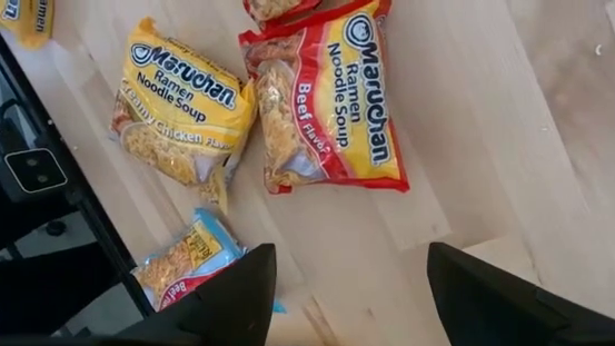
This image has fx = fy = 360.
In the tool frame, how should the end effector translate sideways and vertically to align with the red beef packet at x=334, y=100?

0.2 cm left; 3.2 cm up

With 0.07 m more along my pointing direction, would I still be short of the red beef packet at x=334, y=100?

yes

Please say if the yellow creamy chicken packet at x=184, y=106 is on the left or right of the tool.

left

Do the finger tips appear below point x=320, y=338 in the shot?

no

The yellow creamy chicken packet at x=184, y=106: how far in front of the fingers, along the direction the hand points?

approximately 19.2 cm

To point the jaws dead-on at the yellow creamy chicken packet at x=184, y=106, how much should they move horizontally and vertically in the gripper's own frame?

11.8 cm left; 2.5 cm up

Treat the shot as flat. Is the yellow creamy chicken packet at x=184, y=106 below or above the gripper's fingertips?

above

